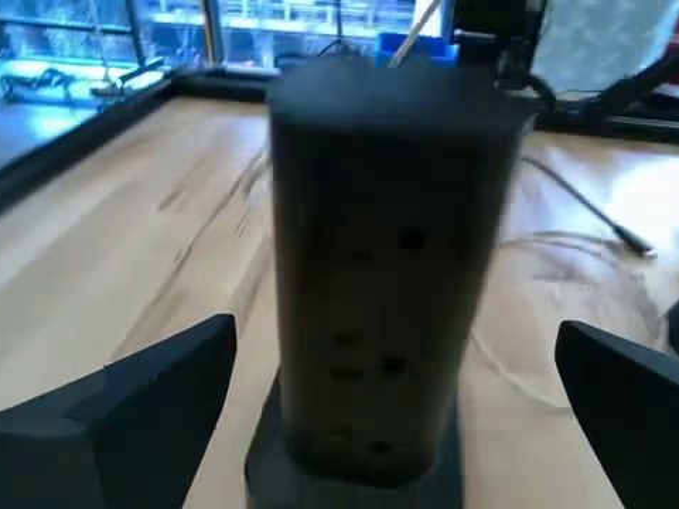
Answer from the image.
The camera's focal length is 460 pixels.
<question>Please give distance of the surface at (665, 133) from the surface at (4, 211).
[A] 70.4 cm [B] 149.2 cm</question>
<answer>[A] 70.4 cm</answer>
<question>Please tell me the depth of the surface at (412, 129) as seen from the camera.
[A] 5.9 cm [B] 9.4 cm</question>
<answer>[B] 9.4 cm</answer>
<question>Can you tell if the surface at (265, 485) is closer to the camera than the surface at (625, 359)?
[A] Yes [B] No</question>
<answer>[B] No</answer>
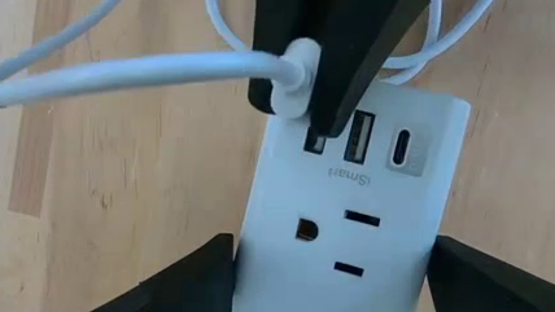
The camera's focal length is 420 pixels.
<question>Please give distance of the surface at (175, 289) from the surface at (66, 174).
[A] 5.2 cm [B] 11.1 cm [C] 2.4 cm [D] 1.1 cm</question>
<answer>[B] 11.1 cm</answer>
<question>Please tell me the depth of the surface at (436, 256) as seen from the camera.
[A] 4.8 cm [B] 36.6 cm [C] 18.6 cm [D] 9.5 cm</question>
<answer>[D] 9.5 cm</answer>
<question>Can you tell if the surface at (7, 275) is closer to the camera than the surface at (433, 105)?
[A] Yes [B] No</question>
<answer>[B] No</answer>
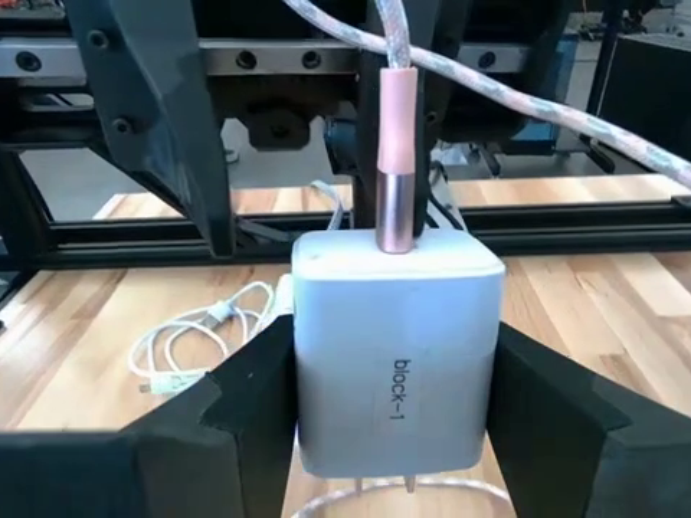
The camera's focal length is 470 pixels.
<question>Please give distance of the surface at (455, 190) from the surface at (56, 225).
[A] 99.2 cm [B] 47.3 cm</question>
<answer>[B] 47.3 cm</answer>
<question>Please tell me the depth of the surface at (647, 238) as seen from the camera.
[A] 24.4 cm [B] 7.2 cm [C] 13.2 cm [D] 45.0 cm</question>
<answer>[D] 45.0 cm</answer>
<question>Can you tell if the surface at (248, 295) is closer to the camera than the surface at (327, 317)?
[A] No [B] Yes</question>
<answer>[A] No</answer>
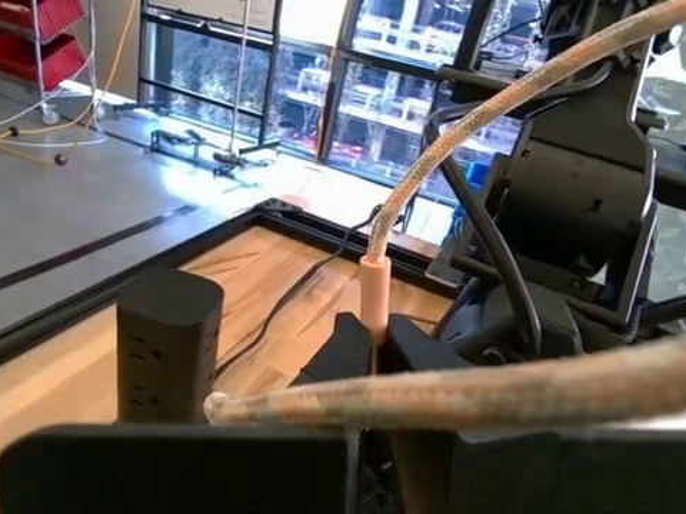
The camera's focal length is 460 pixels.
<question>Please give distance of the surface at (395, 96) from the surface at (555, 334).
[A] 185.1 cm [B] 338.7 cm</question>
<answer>[B] 338.7 cm</answer>
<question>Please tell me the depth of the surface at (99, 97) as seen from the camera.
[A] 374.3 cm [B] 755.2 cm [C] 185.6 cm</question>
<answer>[A] 374.3 cm</answer>
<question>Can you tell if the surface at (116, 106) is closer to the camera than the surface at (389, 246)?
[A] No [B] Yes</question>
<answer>[A] No</answer>
